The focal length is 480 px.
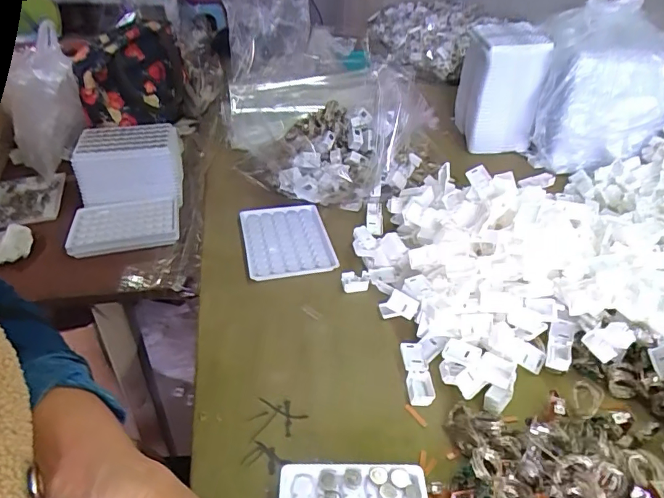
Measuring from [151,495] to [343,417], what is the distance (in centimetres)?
15.9

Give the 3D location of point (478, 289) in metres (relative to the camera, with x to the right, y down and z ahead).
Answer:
(0.130, 0.036, 0.422)

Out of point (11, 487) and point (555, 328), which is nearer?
point (11, 487)

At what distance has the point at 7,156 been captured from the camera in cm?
76.1

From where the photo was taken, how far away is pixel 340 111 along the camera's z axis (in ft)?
2.053

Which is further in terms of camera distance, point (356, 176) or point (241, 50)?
point (241, 50)

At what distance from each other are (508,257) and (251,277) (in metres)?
0.249

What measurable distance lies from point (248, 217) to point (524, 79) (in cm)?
41.2

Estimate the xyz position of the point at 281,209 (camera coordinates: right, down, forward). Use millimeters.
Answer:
(-61, -48, 576)

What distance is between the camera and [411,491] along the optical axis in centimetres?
30.4

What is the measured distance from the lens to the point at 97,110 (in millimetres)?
701

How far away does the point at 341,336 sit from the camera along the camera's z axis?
432mm

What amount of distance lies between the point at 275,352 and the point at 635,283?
1.004 feet

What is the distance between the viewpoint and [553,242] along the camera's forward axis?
417 millimetres

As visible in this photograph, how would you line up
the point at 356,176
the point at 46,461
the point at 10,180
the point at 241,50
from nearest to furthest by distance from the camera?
the point at 46,461 → the point at 356,176 → the point at 10,180 → the point at 241,50

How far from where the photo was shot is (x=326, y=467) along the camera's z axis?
0.315 m

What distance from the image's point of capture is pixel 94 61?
0.685 meters

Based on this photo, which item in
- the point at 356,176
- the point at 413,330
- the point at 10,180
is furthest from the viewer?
the point at 10,180

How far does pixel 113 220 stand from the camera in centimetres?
60.8

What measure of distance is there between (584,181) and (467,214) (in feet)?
0.882

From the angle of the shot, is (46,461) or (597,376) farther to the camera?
(597,376)

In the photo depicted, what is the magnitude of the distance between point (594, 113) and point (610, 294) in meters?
0.322

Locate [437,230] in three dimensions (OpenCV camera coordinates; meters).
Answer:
(0.105, -0.019, 0.472)
